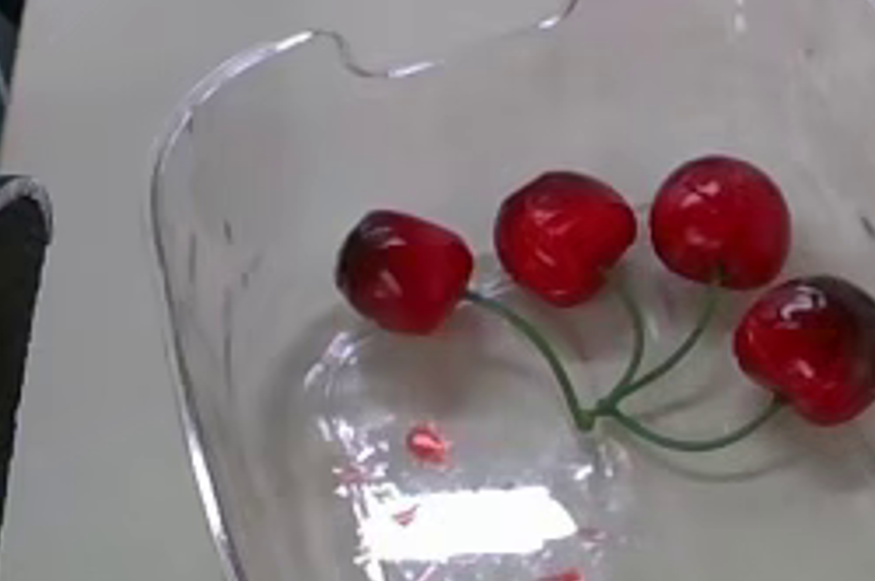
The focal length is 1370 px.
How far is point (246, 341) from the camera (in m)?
0.331
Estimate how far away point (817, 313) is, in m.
0.287
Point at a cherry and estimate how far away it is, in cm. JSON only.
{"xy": [565, 229], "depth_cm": 31.1}
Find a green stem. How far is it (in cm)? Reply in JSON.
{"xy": [477, 299], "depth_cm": 31.6}
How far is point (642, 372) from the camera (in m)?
0.309
